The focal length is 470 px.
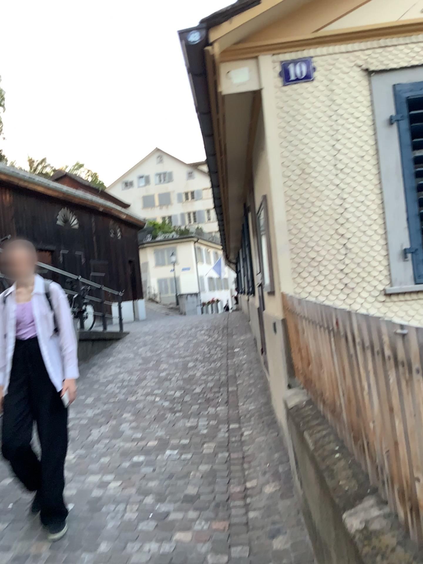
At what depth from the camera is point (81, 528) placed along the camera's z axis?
279 cm

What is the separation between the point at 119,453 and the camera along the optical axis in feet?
12.8

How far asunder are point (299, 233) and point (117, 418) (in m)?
2.95

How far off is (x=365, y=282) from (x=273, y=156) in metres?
1.01

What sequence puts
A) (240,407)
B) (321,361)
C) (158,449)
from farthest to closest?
(240,407) > (158,449) > (321,361)

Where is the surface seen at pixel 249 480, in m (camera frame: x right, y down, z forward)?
(0.26, 1.39, 3.18)

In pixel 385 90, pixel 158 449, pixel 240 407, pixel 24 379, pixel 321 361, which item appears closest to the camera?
pixel 321 361

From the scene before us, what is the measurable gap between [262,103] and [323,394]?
2.03 m

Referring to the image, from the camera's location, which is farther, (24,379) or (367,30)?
(367,30)

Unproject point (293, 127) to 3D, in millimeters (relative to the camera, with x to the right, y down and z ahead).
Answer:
(540, -968, 3064)

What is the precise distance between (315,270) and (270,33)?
159cm

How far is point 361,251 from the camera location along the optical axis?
118 inches

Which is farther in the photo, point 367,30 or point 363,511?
point 367,30

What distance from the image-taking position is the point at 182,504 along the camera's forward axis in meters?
2.96

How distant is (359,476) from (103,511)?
199 cm

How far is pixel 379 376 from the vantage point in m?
1.20

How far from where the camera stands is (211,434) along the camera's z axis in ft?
13.6

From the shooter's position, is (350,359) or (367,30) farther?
(367,30)

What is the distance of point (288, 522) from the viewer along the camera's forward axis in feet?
8.57

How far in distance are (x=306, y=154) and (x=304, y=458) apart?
1903mm

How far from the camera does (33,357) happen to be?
2.73 m

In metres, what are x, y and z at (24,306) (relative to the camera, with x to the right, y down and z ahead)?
(-1.13, 0.18, 2.84)

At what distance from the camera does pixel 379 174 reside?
2.98m
